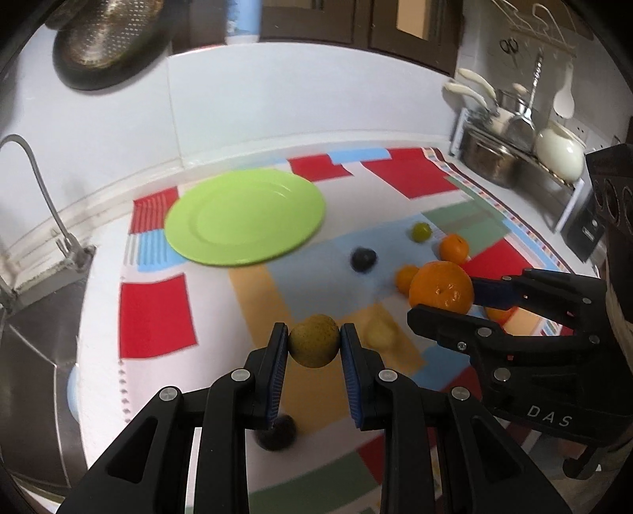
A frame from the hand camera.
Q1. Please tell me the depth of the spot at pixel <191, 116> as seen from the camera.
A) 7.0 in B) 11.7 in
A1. B)

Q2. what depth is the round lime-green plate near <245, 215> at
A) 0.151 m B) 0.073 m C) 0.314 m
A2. C)

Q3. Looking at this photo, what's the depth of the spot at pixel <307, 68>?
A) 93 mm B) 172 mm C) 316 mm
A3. C)

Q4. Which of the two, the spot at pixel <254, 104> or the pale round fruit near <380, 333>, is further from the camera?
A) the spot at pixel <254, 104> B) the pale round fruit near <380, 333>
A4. A)

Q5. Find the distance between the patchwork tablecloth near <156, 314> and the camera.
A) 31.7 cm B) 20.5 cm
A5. B)

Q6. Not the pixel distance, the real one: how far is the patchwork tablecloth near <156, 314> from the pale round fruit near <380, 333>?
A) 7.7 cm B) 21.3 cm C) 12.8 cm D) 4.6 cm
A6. B)

